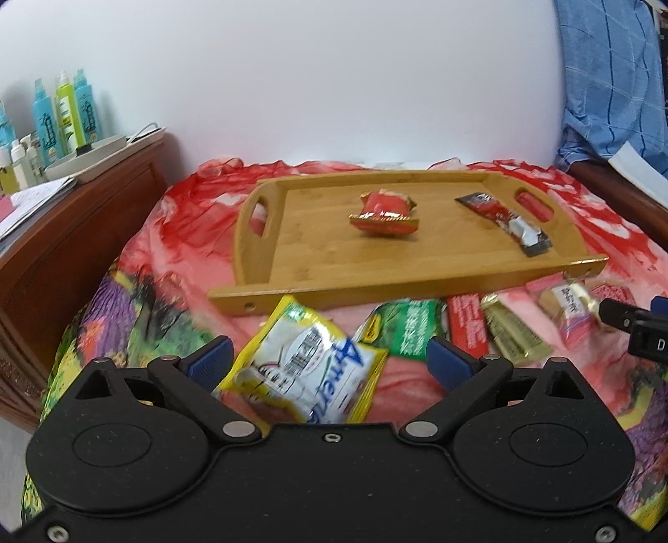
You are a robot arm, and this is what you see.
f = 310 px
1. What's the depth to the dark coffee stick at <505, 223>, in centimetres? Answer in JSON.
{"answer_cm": 30.6}
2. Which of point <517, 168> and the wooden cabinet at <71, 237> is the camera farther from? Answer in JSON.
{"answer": "point <517, 168>"}
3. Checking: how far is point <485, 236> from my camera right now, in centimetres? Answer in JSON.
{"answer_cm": 30.6}
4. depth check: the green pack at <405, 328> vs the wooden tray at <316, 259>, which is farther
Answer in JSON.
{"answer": "wooden tray"}
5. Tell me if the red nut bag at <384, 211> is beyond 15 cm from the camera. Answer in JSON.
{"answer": true}
